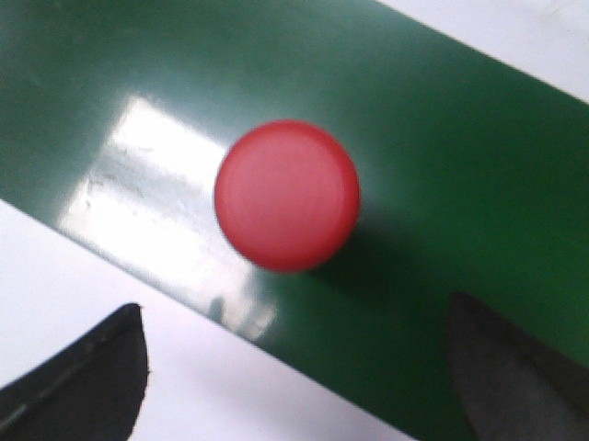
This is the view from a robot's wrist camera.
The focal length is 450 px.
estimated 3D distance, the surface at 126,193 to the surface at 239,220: 114 mm
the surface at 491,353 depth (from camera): 92 mm
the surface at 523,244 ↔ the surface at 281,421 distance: 160 mm
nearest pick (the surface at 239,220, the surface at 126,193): The surface at 239,220
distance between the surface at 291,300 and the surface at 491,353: 104 mm
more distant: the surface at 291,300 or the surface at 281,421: The surface at 281,421
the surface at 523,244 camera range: 184 mm
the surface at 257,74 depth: 195 mm
